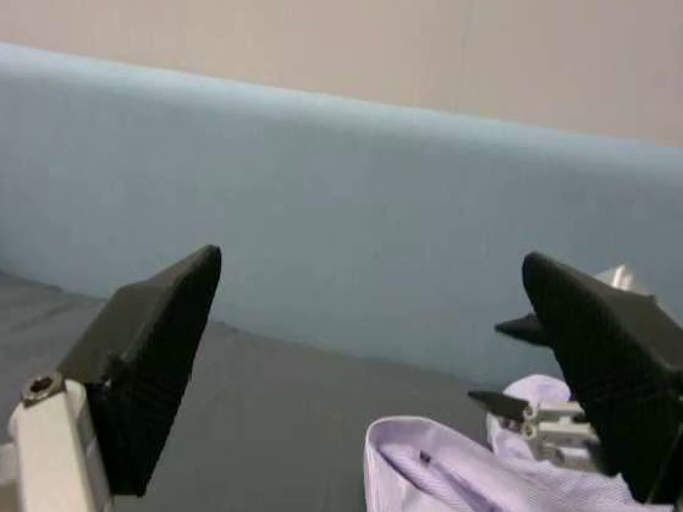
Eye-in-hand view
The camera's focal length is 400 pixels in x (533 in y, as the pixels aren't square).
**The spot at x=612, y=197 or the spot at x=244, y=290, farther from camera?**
the spot at x=244, y=290

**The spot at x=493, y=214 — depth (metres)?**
about 0.722 metres

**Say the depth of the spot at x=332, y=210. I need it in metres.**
about 0.766 metres

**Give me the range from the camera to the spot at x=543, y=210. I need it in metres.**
about 0.702 metres

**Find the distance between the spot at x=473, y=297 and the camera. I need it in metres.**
about 0.758 metres

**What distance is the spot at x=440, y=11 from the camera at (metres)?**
about 0.725 metres

